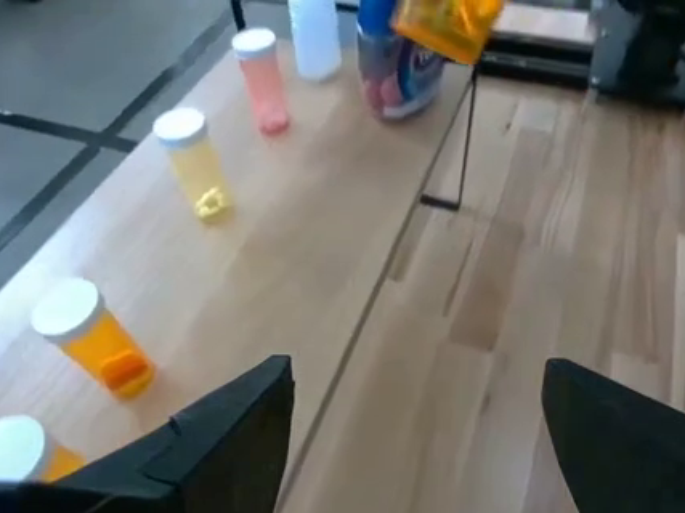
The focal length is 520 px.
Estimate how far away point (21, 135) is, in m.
2.039
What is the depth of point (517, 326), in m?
0.428
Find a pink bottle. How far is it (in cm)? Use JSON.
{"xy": [260, 76], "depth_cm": 32.4}
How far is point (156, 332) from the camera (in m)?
0.266
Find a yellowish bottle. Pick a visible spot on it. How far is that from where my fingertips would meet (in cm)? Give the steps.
Where the fingertips would meet: at (430, 383), depth ≈ 11.0 cm
Yellowish bottle: at (191, 161), depth ≈ 27.7 cm
Forward = object depth − fingertip depth = 27.7 − 11.0 = 16.7 cm
Right of the fingertips ≈ -11.2 cm
Down from the fingertips ≈ -9.0 cm
Distance = √(forward² + right² + down²) = √(16.7² + (-11.2)² + (-9.0)²) = 22.0 cm
